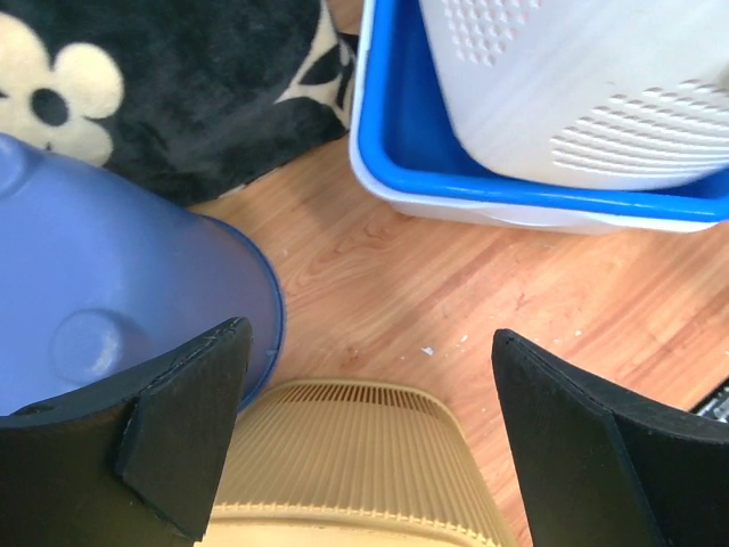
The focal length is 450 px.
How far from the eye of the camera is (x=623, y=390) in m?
0.092

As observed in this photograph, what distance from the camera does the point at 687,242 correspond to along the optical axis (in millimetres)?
497

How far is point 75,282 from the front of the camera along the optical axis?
0.227 metres

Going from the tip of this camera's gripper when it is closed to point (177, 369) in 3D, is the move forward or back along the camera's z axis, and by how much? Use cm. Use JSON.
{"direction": "back", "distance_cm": 5.2}

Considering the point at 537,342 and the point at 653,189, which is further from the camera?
the point at 537,342

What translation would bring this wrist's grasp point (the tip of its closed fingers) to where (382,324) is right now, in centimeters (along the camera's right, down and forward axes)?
(1.2, 3.3, 34.0)

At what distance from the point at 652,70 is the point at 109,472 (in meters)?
0.247

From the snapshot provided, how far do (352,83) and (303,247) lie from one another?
7.11 inches

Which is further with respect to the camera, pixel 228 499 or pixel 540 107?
pixel 540 107

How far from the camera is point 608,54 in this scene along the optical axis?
0.200 m

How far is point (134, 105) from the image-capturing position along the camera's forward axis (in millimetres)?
332

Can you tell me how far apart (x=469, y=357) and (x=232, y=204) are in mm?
316

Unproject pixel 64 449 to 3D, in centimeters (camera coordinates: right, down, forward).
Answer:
(-4.3, 2.4, 6.1)

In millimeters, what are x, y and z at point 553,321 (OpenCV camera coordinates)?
(200, 49, 488)

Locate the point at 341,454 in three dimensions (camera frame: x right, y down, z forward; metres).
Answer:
(-0.016, 0.095, 0.240)

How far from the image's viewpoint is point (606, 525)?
7.6 centimetres

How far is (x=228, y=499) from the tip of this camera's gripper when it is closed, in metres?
0.103

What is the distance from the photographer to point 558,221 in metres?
0.372

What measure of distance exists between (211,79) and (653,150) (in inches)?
12.67

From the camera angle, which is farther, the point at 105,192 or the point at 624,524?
the point at 105,192

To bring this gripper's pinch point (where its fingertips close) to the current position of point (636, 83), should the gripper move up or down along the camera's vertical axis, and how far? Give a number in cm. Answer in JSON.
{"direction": "up", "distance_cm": 10.9}

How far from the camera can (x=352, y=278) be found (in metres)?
0.496

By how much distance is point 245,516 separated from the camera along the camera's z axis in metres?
0.182

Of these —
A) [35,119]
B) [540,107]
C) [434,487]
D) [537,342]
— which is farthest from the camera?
[537,342]

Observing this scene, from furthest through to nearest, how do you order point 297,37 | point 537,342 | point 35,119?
point 537,342
point 297,37
point 35,119

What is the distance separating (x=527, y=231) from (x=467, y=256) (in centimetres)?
7.5

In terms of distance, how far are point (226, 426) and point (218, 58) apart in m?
0.316
